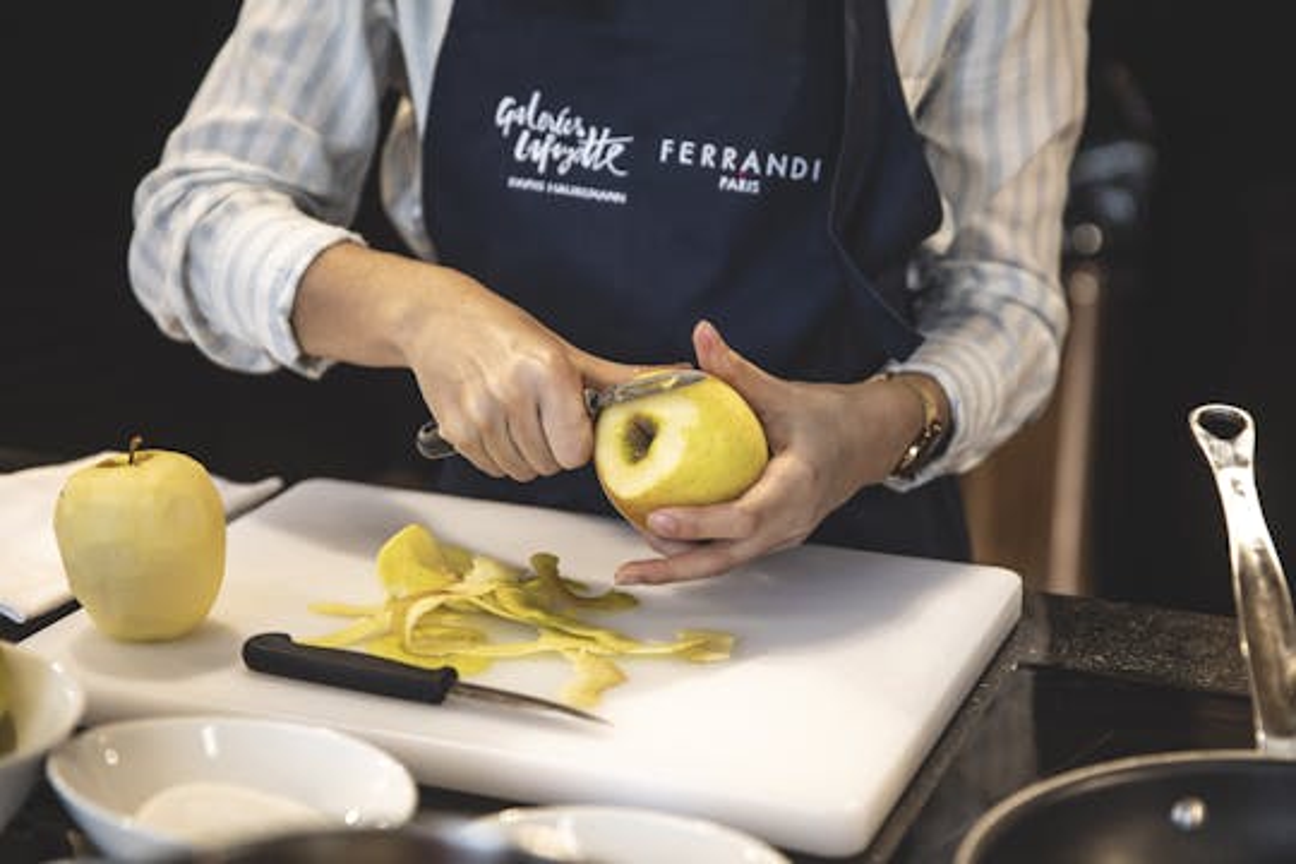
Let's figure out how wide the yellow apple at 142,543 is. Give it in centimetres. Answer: Looks like 7 cm.
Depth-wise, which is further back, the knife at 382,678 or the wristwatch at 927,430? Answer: The wristwatch is more distant.
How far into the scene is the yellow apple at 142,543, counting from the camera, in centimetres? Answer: It's about 134 cm away.
